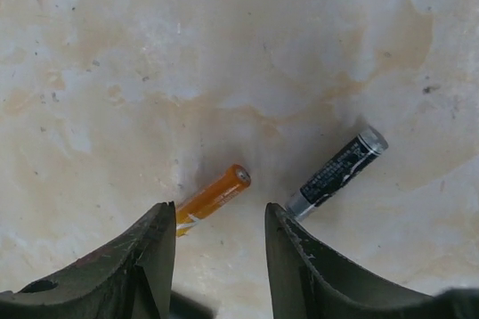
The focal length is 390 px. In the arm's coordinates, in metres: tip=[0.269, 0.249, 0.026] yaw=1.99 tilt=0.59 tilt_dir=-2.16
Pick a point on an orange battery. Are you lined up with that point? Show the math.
Orange battery: pixel (215, 194)
Going straight down, the gripper lands at: (219, 207)
Error right in the image ≈ -0.001 m
Error up in the image ≈ 0.006 m
Image right, in the arm's axes = (cos(yaw), sin(yaw)) = (cos(1.99), sin(1.99)) = (-0.407, 0.913)
Image up, in the arm's axes = (-sin(yaw), cos(yaw)) = (-0.913, -0.407)
Move = error right × image right + error up × image up = -0.001 × (-0.407, 0.913) + 0.006 × (-0.913, -0.407) = (-0.005, -0.003) m
Goal = tip + move = (0.269, 0.249) + (-0.005, -0.003) = (0.264, 0.246) m
Length of the move = √((-0.005)² + (-0.003)²) = 0.006 m
Lined up (within 0.02 m)? 0.006 < 0.02, so yes
